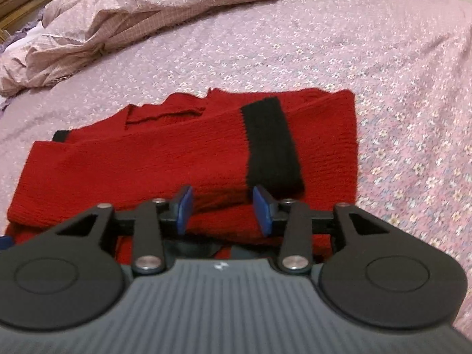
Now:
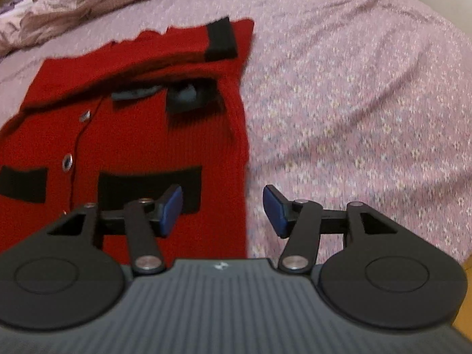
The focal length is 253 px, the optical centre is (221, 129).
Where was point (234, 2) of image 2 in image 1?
[297, 37]
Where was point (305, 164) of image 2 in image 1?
out of view
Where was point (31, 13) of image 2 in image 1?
[35, 50]
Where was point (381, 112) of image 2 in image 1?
out of view
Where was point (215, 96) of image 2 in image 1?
hidden
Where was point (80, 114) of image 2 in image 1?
hidden
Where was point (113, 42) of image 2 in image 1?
[130, 107]
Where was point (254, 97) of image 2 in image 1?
hidden
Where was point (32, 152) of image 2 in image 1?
hidden
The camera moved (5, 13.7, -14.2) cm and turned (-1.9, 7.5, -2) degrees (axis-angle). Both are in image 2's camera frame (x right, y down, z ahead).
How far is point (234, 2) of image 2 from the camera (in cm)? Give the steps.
Same point in image 1: (297, 37)
Lens distortion: too large to triangulate
Depth: about 53.7 cm
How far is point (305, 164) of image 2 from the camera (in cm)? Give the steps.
Same point in image 1: out of view, so can't triangulate
Depth: about 21.8 cm
